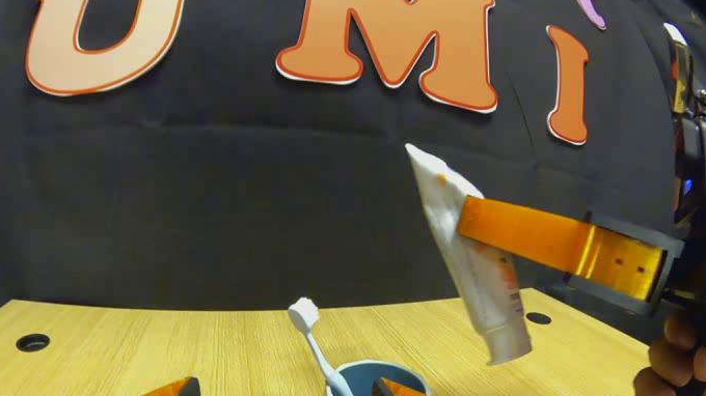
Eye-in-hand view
Question: Looking at this photo, is the desk seen at (x=121, y=351) farther from the camera than point (x=324, y=60)?
(A) No
(B) Yes
Answer: (A) No

Question: Which one is closer up, point (x=404, y=54) or the wooden desktop seen at (x=205, y=351)?
(A) point (x=404, y=54)
(B) the wooden desktop seen at (x=205, y=351)
Answer: (B) the wooden desktop seen at (x=205, y=351)

Question: How far are the wooden desktop seen at (x=205, y=351) and the desk seen at (x=121, y=351) from each other?
(A) 69 mm
(B) 205 mm
(C) 40 mm
(D) 119 mm
Answer: (D) 119 mm

Question: How much distance separates the camera from point (x=250, y=128)?
(A) 303 mm
(B) 456 mm
(C) 687 mm
Answer: (B) 456 mm

